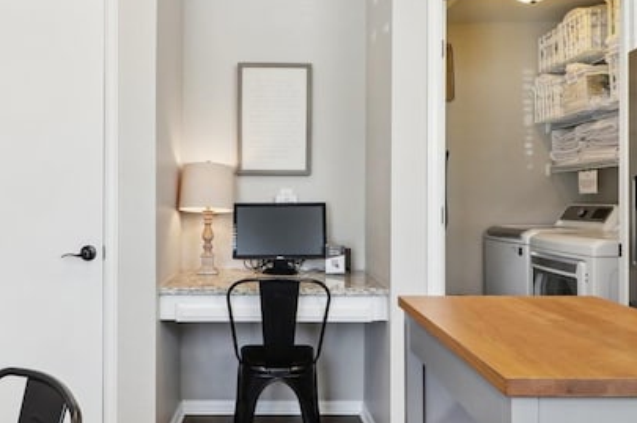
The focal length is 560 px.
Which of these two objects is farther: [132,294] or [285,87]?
[285,87]

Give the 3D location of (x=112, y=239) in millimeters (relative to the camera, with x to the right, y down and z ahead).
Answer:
(-927, 127, 2464)

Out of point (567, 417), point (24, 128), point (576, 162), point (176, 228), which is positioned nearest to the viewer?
point (567, 417)

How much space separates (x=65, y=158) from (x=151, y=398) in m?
1.15

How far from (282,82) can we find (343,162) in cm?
60

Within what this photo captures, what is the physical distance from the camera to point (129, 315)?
2.49 m

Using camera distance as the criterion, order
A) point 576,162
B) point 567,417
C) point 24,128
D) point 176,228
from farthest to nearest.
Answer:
point 576,162 > point 176,228 > point 24,128 > point 567,417

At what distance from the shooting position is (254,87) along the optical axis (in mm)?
3264

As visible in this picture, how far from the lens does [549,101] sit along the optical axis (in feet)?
13.2

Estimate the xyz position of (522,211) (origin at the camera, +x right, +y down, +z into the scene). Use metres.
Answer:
(1.50, 0.00, 4.29)

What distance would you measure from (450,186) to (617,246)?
1.56 meters

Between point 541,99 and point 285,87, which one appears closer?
point 285,87

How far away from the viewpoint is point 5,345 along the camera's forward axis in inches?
96.9

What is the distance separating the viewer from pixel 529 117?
4.32 metres

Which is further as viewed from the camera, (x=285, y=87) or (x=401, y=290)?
(x=285, y=87)

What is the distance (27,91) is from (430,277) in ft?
6.58

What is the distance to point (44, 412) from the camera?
3.68 feet

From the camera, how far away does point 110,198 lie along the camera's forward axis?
2465 millimetres

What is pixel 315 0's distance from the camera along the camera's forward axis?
3.29 meters

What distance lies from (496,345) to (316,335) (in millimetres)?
2322

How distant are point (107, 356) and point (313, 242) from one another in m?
1.22

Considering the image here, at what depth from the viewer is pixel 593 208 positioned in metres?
3.77

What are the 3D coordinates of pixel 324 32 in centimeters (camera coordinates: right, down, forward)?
(3, -106, 330)
